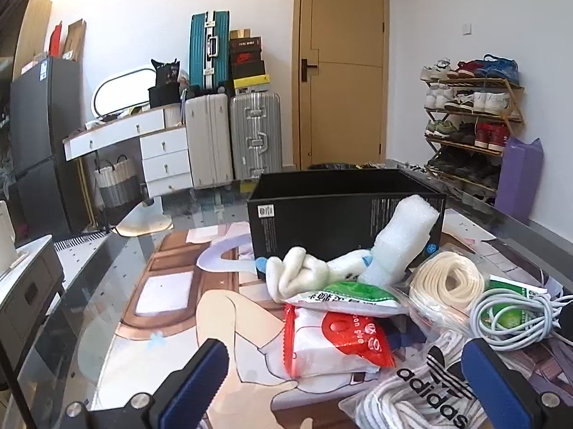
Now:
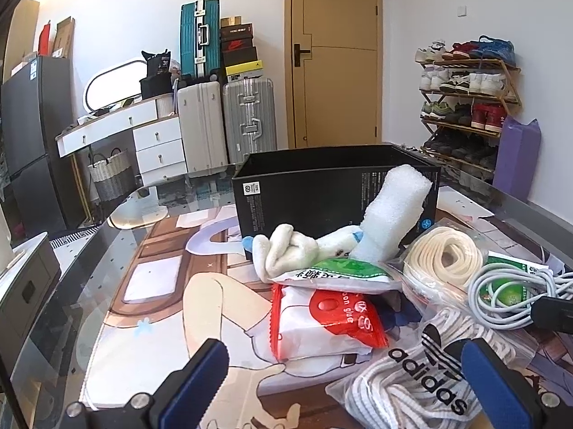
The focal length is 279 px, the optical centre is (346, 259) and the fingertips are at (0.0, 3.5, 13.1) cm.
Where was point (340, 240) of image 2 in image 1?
[349, 264]
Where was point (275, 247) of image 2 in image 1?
[288, 269]
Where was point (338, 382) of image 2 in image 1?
[350, 398]
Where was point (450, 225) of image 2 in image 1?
[454, 250]
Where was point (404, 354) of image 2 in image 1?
[411, 373]
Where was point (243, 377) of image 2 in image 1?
[257, 392]
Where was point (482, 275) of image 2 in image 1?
[484, 300]
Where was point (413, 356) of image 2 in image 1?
[419, 375]
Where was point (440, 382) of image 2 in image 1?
[443, 399]
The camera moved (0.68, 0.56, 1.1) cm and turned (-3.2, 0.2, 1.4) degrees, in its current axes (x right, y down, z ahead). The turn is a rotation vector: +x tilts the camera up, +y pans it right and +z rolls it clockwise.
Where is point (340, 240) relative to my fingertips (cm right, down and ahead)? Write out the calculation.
Same point in image 1: (349, 264)
Lens distortion: small
Corrected for the turn = (349, 264) rotated by (3.2, -0.2, -1.4) degrees = (348, 248)
Disparity in x = 348 - 340 = 8 px, too small to triangulate
Estimated depth ≈ 21.1 cm
Right of the camera = (x - centre x) * depth / focal length = (340 - 346) * 21.1 / 279 = -0.5 cm
Down from the camera = (y - centre y) * depth / focal length = (240 - 259) * 21.1 / 279 = -1.4 cm
Offset = (right, down, depth) - fingertips = (-0.5, -1.4, 21.1) - (0.0, 3.5, 13.1) = (-0.5, -4.9, 8.0) cm
Would closing now pinch that exact spot? no
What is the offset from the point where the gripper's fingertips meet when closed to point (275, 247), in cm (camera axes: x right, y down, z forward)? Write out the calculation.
Same point in image 1: (288, 269)
Lens distortion: too large to triangulate
Estimated depth ≈ 19.5 cm
Right of the camera ≈ -5.1 cm
Down from the camera ≈ -0.9 cm
Offset = (right, down, depth) - fingertips = (-5.1, -0.9, 19.5) - (0.0, 3.5, 13.1) = (-5.1, -4.4, 6.4) cm
Would closing now pinch that exact spot? no
